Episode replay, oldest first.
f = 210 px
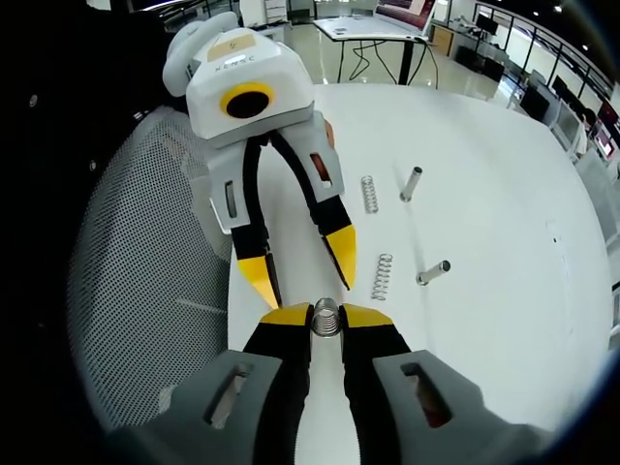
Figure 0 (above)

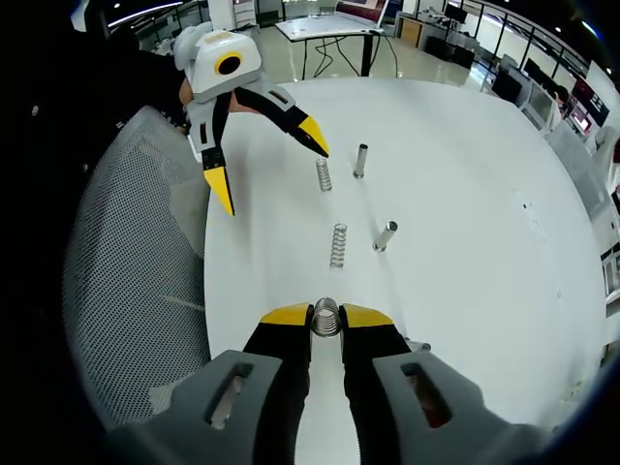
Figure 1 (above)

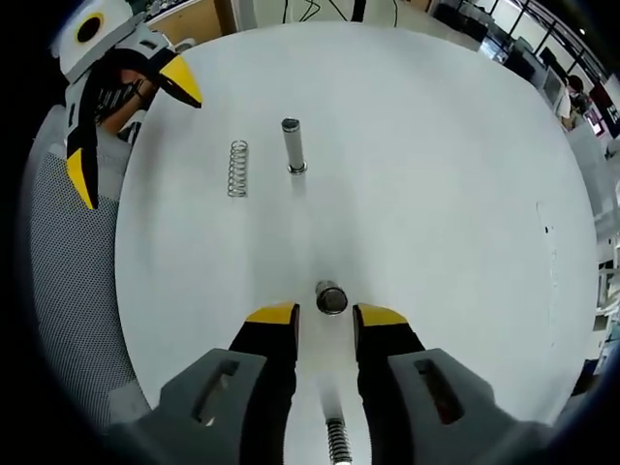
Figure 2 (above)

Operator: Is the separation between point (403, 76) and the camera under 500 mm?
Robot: yes
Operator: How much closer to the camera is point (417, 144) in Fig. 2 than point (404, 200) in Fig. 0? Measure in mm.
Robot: 77 mm
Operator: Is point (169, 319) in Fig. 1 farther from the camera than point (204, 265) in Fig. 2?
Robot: yes
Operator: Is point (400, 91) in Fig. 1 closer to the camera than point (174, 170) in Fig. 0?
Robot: no
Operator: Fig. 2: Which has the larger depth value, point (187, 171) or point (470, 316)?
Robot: point (187, 171)
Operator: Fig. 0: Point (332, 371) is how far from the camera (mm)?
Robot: about 172 mm
